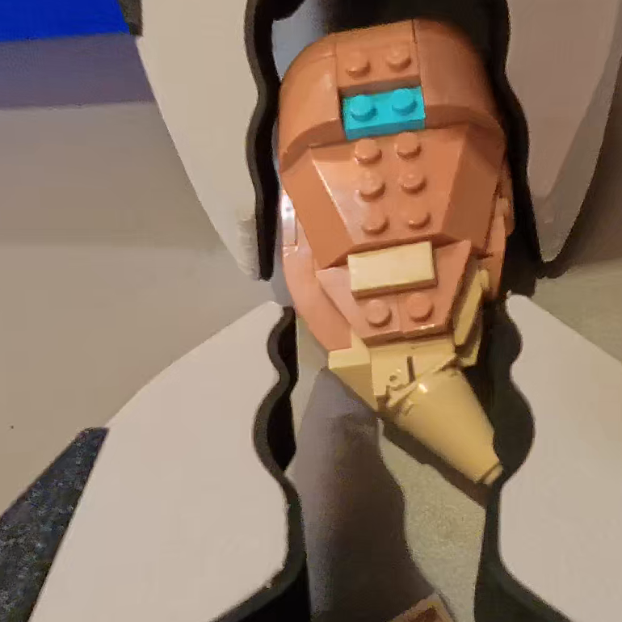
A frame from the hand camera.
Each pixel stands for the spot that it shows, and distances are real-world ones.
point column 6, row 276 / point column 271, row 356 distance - 141 millimeters
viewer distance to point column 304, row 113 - 133 millimeters
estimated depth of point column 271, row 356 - 110 millimeters
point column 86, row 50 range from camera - 250 millimeters
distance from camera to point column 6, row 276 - 220 millimeters
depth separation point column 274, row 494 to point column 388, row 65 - 49 millimeters
